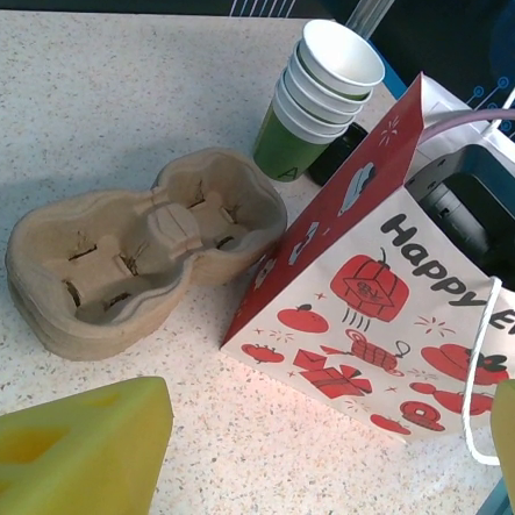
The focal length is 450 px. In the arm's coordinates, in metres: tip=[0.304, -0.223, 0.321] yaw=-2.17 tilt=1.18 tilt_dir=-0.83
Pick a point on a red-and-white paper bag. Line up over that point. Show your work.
Red-and-white paper bag: at (417, 306)
Going straight down, the gripper lands: below the picture
Offset right in the picture: about 0.121 m
Offset up in the picture: about 0.105 m
Picture right, in the arm's axes = (cos(yaw), sin(yaw)) = (cos(-2.17), sin(-2.17)) = (-0.564, -0.826)
Picture up, in the arm's axes = (-sin(yaw), cos(yaw)) = (0.826, -0.564)
Move = offset right * picture right + offset up * picture up = 0.121 * (-0.564, -0.826) + 0.105 * (0.826, -0.564) = (0.018, -0.159) m
Goal = tip + move = (0.304, -0.223) + (0.018, -0.159) = (0.322, -0.382) m
Length of the move = sqrt(0.018^2 + (-0.159)^2) = 0.160 m
Lined up to begin with (within 0.02 m)? 0.160 >= 0.02, so no
